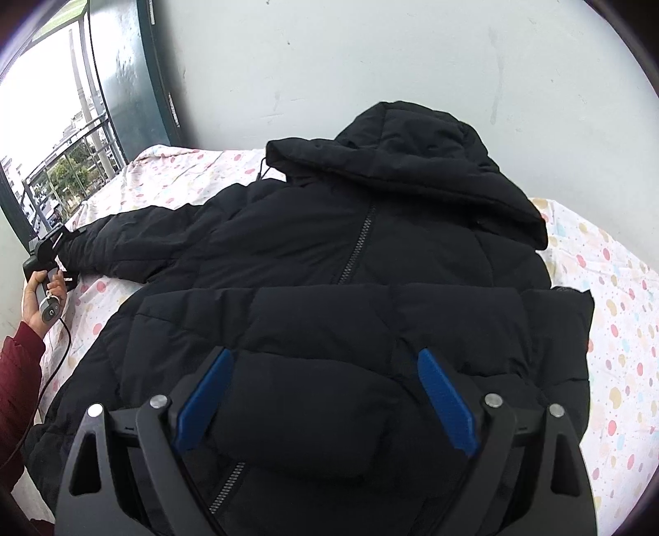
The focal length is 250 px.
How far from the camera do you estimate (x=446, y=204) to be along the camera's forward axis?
24.8cm

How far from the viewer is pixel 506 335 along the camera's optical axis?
0.147 metres

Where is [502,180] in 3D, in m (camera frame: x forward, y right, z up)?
(0.213, 0.188, 0.098)

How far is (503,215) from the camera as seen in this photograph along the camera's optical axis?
0.728ft

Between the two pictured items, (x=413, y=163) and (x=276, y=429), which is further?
(x=413, y=163)

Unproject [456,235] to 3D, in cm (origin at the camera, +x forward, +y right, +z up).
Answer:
(23.6, 13.2, 3.7)

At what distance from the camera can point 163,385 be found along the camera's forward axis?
0.158m

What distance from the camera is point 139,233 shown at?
11.21 inches

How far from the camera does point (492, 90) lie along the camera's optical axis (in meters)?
0.287

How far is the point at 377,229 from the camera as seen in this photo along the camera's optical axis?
0.263 meters

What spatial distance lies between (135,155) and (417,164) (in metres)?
1.066

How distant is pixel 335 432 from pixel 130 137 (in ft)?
3.812

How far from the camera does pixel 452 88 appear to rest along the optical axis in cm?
32.6

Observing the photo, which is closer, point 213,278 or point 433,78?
point 213,278

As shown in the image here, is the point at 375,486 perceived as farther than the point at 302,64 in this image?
No

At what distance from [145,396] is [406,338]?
21.1 centimetres

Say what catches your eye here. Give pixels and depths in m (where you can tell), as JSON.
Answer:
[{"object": "black hooded puffer jacket", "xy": [370, 255], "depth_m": 0.256}, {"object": "balcony railing", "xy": [75, 157]}, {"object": "bed sheet", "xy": [618, 329]}, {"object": "pale wall", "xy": [370, 61], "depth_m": 0.358}]

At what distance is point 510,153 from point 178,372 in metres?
0.578
